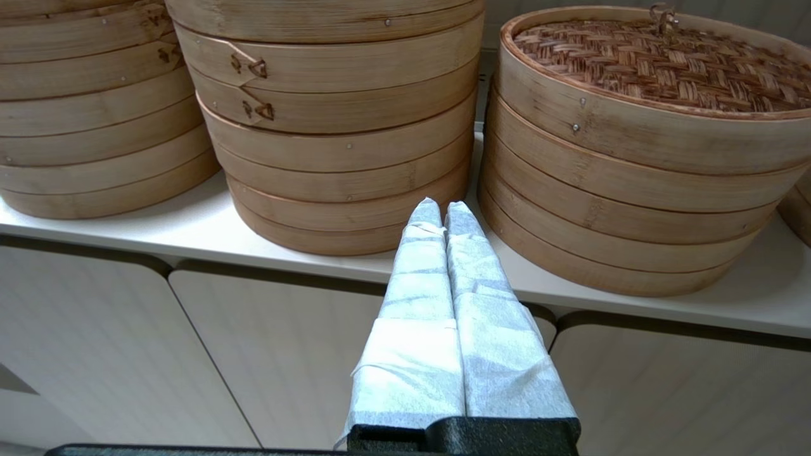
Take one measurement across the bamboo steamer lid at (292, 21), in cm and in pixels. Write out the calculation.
Real size ≈ 20.9 cm
Opposite edges: (177, 21), (464, 21)
Apparent size = 464 − 177 = 287 px
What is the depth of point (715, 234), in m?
0.322
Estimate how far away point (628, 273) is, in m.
0.353
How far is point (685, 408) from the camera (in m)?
0.458
